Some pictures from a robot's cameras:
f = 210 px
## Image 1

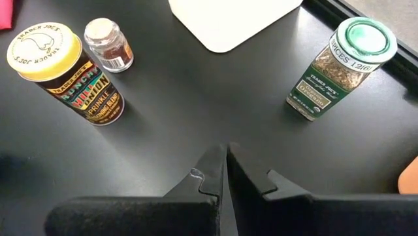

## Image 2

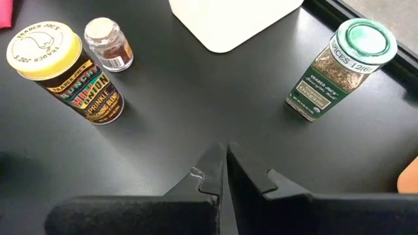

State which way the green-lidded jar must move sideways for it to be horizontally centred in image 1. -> left
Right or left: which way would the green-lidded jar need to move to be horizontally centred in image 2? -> left
